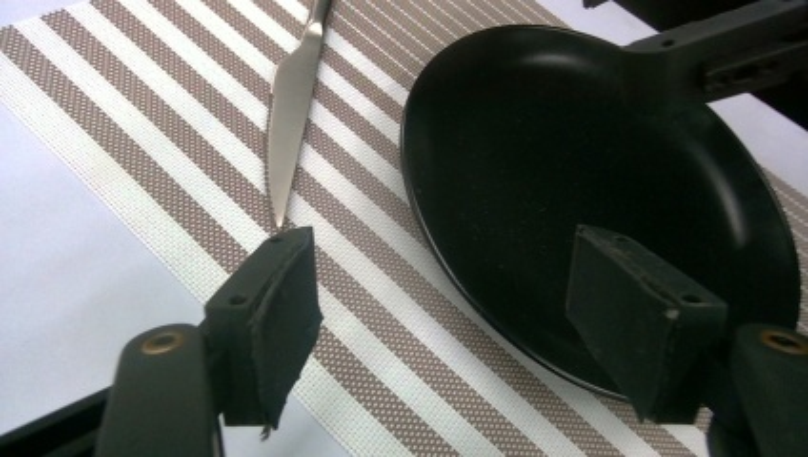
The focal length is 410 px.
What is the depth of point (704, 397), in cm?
6.9
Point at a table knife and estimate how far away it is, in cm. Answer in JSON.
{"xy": [290, 105], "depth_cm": 20.4}
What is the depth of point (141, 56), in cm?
20.0
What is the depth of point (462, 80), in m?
0.220
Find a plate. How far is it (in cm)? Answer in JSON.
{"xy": [591, 172], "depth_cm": 22.8}
